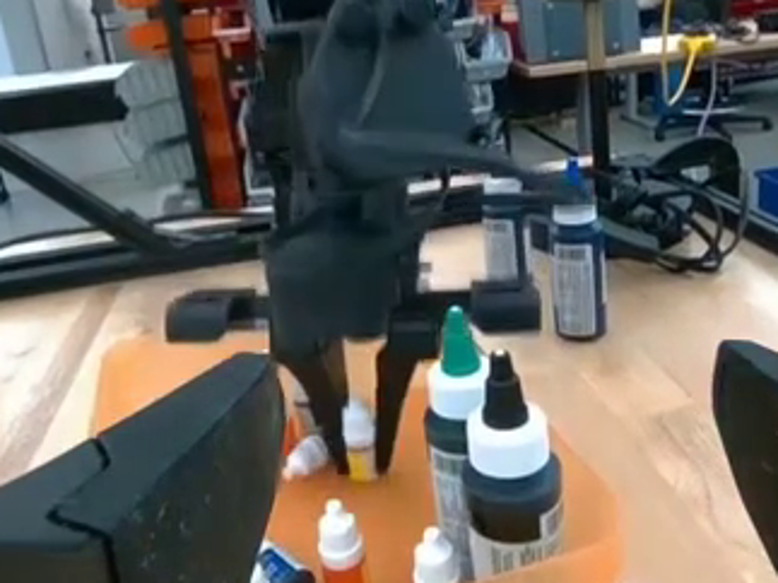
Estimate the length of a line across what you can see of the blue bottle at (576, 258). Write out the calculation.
Actual size: about 11.6 cm
Endpoints: (572, 160), (581, 338)
Apparent size = sqrt((581 - 572)^2 + (338 - 160)^2) = 178 px
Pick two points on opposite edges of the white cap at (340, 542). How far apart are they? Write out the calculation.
Actual size: about 2.4 cm
Endpoints: (340, 502), (340, 569)
Apparent size = 569 - 502 = 67 px
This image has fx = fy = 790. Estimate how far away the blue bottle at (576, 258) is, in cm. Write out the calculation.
Distance = focal length * actual size / apparent size = 790 * 11.6 / 178 = 51.5 cm
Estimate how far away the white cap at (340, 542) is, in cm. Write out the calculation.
Distance = focal length * actual size / apparent size = 790 * 2.4 / 67 = 28.3 cm
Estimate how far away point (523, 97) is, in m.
2.68
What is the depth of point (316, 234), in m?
0.32
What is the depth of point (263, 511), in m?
0.09
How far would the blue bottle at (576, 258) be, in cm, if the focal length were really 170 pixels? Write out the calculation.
Distance = focal length * actual size / apparent size = 170 * 11.6 / 178 = 11.1 cm
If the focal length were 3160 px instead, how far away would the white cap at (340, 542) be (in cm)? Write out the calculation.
Distance = focal length * actual size / apparent size = 3160 * 2.4 / 67 = 113.2 cm
